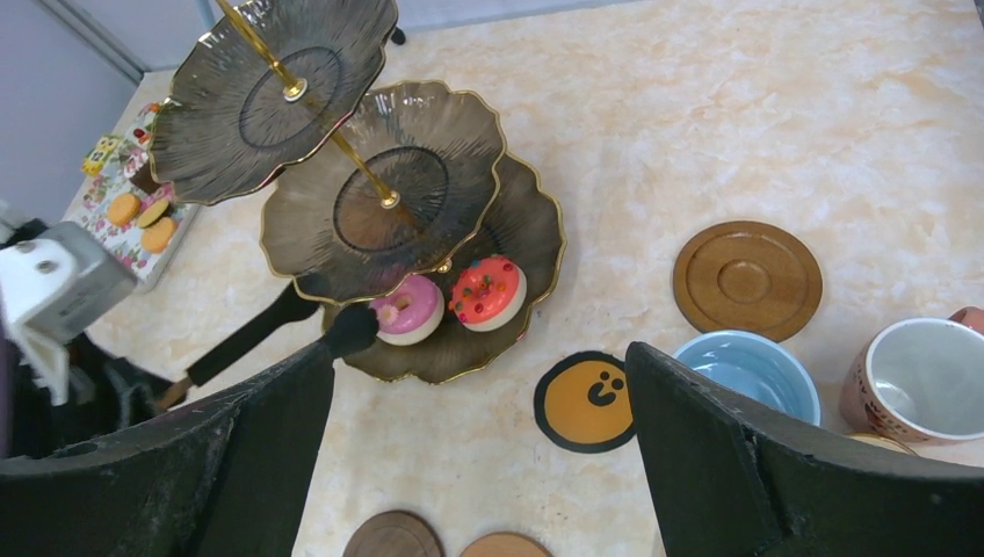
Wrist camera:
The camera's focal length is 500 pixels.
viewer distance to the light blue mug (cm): 35
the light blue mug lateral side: right
